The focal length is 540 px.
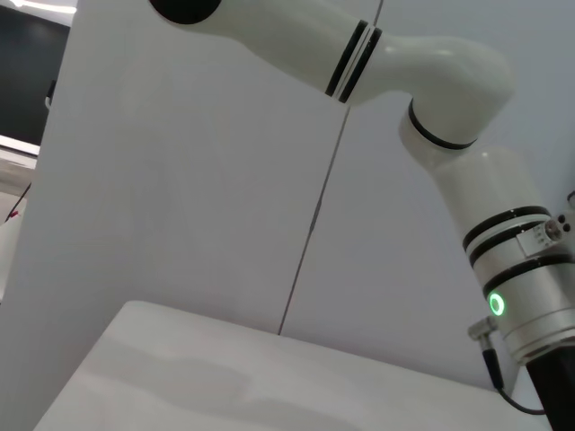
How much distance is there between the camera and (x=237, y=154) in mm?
740

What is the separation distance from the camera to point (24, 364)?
2.465 feet

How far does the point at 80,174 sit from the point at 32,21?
444.0 centimetres

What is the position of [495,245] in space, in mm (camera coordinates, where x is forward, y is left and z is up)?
(396, -146, -21)

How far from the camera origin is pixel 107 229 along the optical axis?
736 mm

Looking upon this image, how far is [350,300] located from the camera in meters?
0.795

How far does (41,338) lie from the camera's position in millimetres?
749

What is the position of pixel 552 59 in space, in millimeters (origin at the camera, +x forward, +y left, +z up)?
(768, -363, 221)

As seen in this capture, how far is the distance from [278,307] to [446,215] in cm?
27.7

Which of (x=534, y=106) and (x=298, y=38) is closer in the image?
(x=298, y=38)

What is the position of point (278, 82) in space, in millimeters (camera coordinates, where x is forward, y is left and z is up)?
(730, 20, 181)

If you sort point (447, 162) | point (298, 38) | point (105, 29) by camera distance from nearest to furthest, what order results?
point (298, 38), point (447, 162), point (105, 29)

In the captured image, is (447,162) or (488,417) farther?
(488,417)

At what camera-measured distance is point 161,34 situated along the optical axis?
2.307 feet

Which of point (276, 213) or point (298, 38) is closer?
point (298, 38)

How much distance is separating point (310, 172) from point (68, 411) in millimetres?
443

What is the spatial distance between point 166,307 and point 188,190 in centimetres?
16.1

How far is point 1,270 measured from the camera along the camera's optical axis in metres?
1.747

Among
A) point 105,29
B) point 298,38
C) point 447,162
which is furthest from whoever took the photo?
point 105,29

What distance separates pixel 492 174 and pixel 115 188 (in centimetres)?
49.8

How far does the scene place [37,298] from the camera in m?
0.740

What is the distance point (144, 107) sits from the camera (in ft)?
2.351

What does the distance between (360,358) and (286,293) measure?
142 mm
